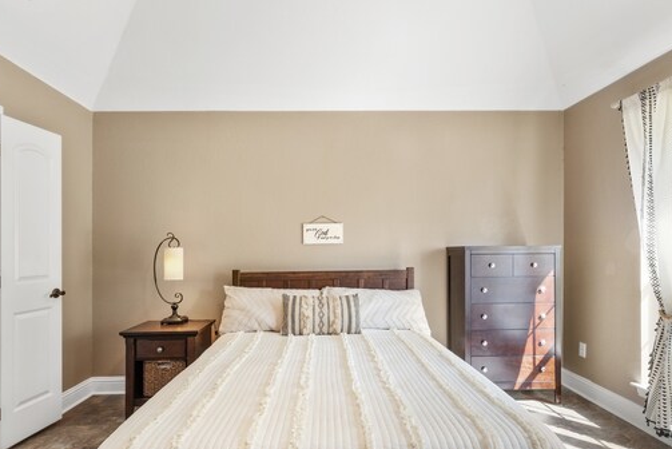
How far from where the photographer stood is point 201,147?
3530mm

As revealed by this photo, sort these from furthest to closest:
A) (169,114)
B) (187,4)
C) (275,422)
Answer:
(169,114) > (187,4) > (275,422)

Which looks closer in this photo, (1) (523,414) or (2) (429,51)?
(1) (523,414)

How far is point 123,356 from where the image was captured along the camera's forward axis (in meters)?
3.42

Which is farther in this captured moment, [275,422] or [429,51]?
[429,51]

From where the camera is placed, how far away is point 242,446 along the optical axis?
1190 millimetres

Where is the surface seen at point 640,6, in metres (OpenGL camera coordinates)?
(1.87, 1.34, -2.55)

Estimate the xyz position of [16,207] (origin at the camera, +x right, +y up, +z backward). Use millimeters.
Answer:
(-2084, 107, -2492)

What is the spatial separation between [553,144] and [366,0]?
2.14 metres

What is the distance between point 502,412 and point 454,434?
30 cm

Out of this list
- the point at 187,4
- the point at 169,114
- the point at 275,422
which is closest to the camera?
the point at 275,422

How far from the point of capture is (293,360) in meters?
2.16

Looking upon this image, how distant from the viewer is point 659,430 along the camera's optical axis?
2.31 m

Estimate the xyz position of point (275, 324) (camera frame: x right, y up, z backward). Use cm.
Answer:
(-46, -76, -293)

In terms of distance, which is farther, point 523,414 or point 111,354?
point 111,354

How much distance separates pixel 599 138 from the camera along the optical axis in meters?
3.27

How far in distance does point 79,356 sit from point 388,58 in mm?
3624

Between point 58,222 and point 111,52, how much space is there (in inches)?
56.1

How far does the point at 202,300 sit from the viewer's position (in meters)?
3.47

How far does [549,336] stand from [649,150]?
59.8 inches

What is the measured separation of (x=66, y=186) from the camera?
10.3 feet

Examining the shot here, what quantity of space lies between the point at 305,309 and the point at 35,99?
249 centimetres

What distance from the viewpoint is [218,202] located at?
3.51 metres
